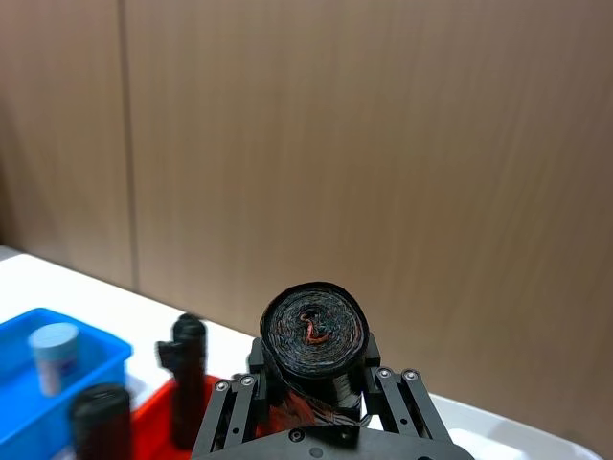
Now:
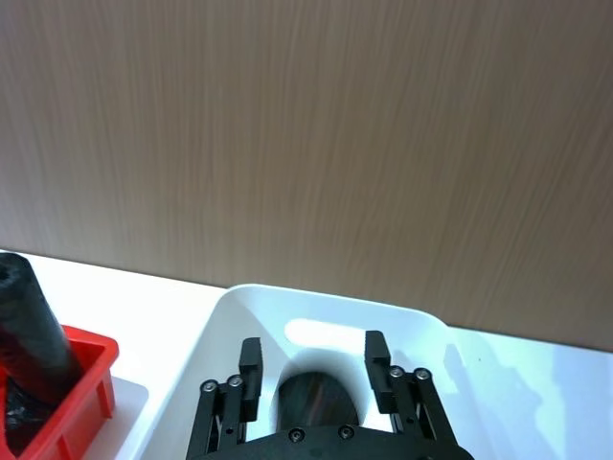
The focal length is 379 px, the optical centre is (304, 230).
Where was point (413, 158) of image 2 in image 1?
[564, 298]
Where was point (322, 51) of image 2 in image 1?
[489, 208]
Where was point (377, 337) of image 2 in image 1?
on the gripper
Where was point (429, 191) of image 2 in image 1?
[579, 327]
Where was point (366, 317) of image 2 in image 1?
[524, 441]
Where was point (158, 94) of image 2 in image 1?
[349, 224]
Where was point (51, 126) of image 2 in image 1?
[263, 237]
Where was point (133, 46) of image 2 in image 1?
[338, 191]
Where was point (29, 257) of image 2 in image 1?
[219, 328]
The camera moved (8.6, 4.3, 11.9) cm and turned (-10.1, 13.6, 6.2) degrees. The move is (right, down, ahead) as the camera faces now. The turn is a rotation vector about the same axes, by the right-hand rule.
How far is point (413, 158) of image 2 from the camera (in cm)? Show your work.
Match in image 1: (564, 298)
Lens distortion: small
With the camera's turn undone = (564, 298) rotated by (10.1, -13.6, -6.2) degrees = (448, 206)
Parallax in y = 206 - 158 = 48 px
Pixels from centre = 206 - 230 = -24 px
Depth = (focal length * move down - pixels from centre * move ahead) / parallax = (379 * 4.3 - (-24) * 11.9) / 48 = (1629.7 - (-285.6)) / 48 = 1915.3 / 48 = 39.9 cm
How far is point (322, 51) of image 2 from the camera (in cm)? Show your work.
Match in image 1: (489, 208)
Lens distortion: small
With the camera's turn undone = (489, 208) rotated by (10.1, -13.6, -6.2) degrees = (384, 130)
Parallax in y = 130 - 51 = 79 px
Pixels from centre = 130 - 230 = -100 px
Depth = (focal length * move down - pixels from centre * move ahead) / parallax = (379 * 4.3 - (-100) * 11.9) / 79 = (1629.7 - (-1190)) / 79 = 2819.7 / 79 = 35.7 cm
